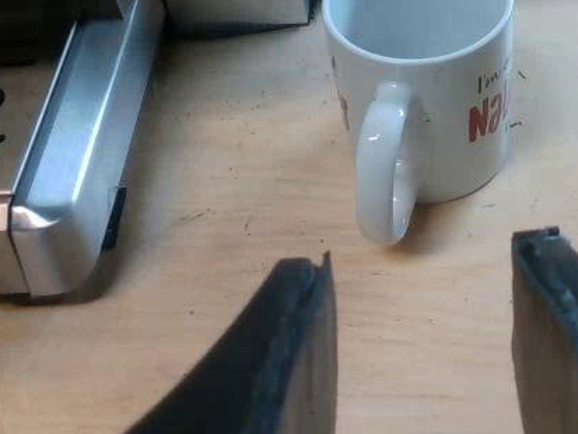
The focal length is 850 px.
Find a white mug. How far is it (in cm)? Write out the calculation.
Pixel: (420, 80)
Edge pixels: (341, 103), (512, 73)
Size in pixels = sqrt((512 - 341)^2 + (103 - 73)^2) = 174 px
Physical size: about 7.6 cm
Distance from the camera = focal length * physical size / size in pixels = 850 * 7.6 / 174 = 37.1 cm
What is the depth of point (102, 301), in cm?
38.0
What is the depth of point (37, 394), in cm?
35.2
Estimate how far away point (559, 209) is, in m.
0.40
